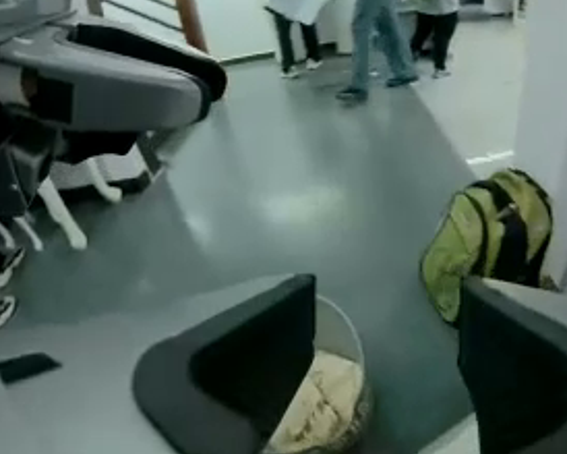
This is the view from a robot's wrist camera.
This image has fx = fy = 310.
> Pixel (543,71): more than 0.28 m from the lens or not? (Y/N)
Y
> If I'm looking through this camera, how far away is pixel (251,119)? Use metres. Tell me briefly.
I'd estimate 2.32 m.
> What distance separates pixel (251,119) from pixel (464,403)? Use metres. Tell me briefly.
2.16 m
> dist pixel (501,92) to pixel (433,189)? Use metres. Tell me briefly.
I'd say 1.77 m.
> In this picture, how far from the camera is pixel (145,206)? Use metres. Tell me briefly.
Pixel (145,206) sits about 1.79 m away.
